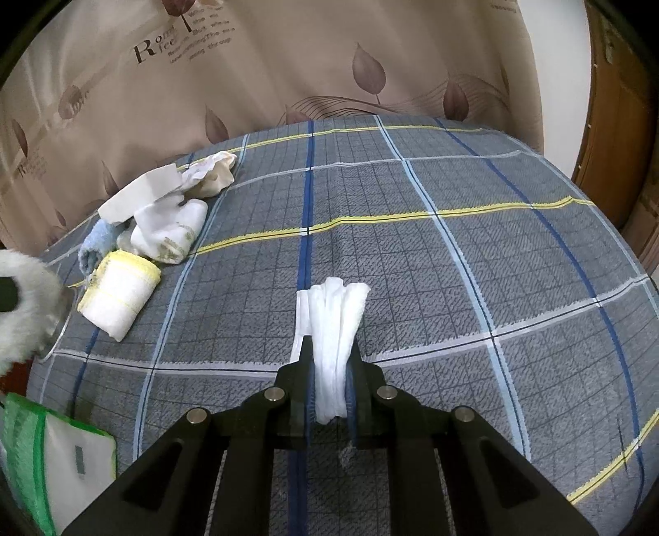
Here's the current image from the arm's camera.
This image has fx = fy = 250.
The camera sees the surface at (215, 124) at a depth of 0.336 meters.
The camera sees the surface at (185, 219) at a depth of 0.204 meters.
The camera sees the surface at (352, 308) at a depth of 0.104 meters.
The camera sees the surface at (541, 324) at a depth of 0.106 meters.
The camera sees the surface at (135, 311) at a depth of 0.160 meters.
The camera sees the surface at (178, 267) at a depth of 0.193 meters.
